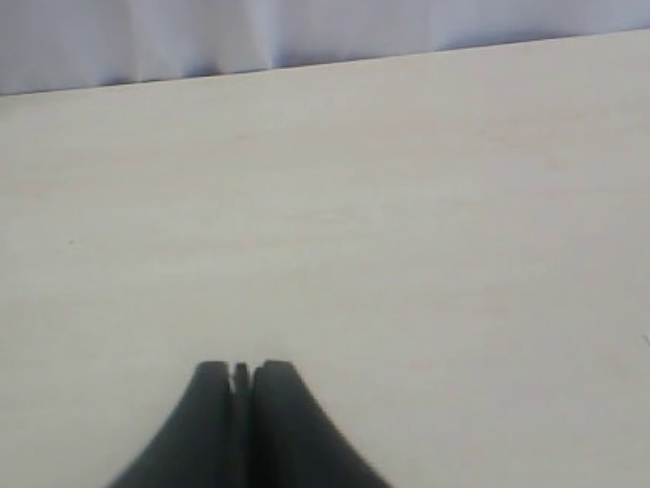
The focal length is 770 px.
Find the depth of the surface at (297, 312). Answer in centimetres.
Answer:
Close to 41.3 cm.
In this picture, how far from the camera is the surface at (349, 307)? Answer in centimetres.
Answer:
It's roughly 41.3 cm from the lens.
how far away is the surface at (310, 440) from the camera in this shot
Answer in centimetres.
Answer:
Roughly 9.3 cm.
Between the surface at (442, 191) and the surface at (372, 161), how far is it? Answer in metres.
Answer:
About 0.061 m, straight-line.
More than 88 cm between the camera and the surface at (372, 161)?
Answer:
nope
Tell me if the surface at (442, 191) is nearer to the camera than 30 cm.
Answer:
nope
